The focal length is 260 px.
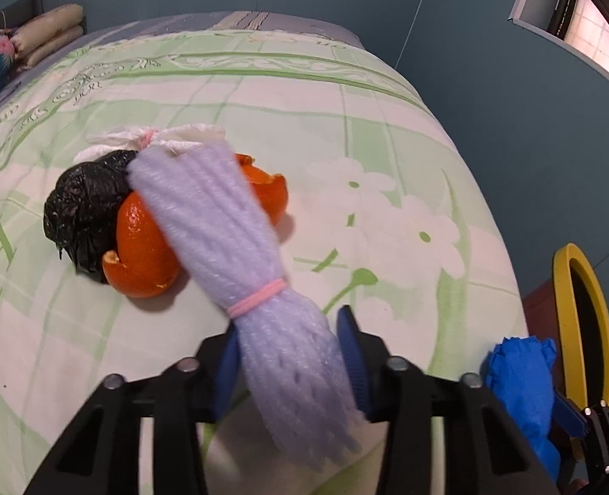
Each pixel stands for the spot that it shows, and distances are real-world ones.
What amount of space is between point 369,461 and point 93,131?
362mm

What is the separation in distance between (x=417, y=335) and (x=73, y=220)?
0.625 feet

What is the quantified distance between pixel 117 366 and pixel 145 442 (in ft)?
0.133

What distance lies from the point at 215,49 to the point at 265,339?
1.567 ft

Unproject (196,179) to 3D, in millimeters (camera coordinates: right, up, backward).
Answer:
(-46, 29, -103)

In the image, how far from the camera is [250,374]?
0.090 m

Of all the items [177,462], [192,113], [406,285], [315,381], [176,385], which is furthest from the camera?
[192,113]

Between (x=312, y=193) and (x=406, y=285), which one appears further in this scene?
(x=312, y=193)

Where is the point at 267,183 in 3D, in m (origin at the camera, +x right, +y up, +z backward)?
(-0.020, 0.035, -0.139)

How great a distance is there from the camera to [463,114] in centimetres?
72.3

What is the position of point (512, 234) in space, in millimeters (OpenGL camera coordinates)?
(543, 35, -519)

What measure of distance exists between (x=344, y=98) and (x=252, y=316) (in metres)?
0.275

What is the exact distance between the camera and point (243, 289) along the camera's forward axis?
0.325 ft

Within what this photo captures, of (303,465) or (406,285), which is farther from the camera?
(406,285)

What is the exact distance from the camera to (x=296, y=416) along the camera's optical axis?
0.081m

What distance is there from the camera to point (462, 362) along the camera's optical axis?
0.122 metres

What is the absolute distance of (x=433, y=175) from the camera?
8.36 inches

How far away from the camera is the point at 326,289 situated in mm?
140

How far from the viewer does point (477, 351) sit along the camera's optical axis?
0.127 metres

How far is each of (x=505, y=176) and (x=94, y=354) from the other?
33.45 inches

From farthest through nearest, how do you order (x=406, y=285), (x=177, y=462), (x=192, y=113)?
(x=192, y=113)
(x=406, y=285)
(x=177, y=462)

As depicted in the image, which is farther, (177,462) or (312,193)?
(312,193)

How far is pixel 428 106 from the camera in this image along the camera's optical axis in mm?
951
